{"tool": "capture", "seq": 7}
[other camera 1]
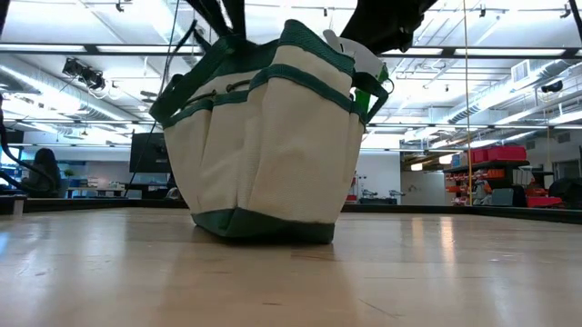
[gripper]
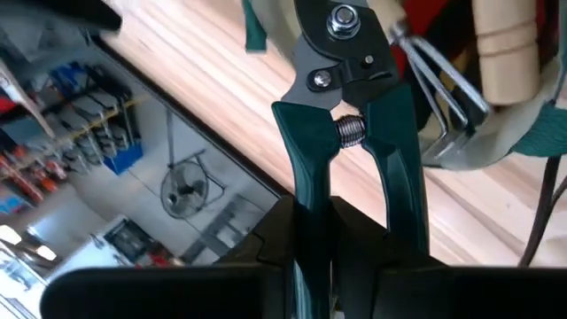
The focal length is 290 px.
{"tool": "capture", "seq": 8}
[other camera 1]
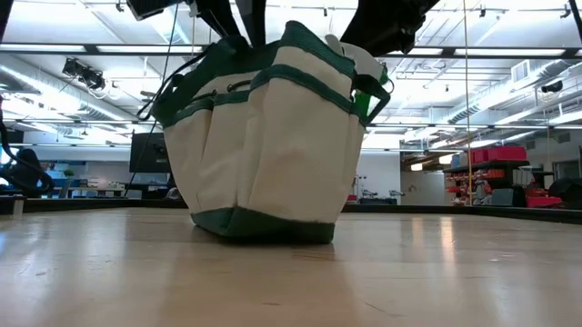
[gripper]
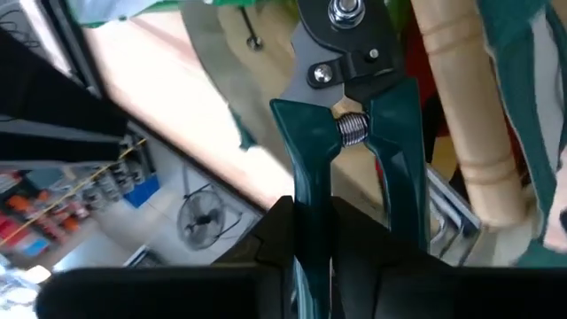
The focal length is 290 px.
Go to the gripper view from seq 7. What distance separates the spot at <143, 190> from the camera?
426.0 cm
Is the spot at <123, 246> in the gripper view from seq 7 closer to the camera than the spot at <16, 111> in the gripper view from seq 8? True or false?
false
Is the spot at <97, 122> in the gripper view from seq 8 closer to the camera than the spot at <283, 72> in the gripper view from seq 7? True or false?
true
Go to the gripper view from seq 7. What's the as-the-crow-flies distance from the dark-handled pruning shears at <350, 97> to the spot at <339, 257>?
5.5 cm
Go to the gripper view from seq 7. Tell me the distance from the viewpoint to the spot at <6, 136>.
198.7 cm
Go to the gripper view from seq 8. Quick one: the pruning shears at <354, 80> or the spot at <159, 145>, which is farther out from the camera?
the spot at <159, 145>
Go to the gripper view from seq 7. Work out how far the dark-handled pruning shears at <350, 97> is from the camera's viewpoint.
10.2 cm
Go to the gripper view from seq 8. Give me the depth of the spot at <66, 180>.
222.2 cm
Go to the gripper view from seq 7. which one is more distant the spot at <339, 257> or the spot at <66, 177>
the spot at <66, 177>
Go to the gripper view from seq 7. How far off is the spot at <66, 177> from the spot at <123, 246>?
172.3 cm
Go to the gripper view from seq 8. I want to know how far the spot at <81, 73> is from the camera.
55.6 cm
